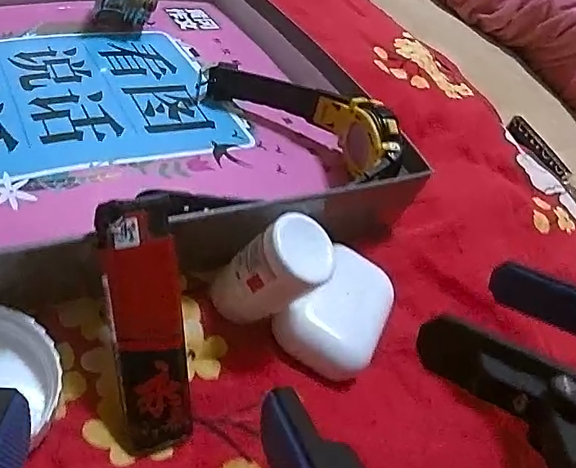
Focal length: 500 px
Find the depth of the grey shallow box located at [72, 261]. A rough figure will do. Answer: around 14cm
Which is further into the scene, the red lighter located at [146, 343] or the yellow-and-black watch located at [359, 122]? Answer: the yellow-and-black watch
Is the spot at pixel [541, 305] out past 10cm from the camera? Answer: yes
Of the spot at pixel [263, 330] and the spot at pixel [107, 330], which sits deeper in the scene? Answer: the spot at pixel [263, 330]
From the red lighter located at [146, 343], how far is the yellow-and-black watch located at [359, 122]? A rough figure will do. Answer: around 16cm
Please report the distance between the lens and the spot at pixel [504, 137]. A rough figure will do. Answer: around 41cm
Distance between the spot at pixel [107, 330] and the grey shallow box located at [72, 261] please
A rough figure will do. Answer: around 3cm
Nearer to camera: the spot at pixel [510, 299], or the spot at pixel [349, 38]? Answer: the spot at pixel [510, 299]
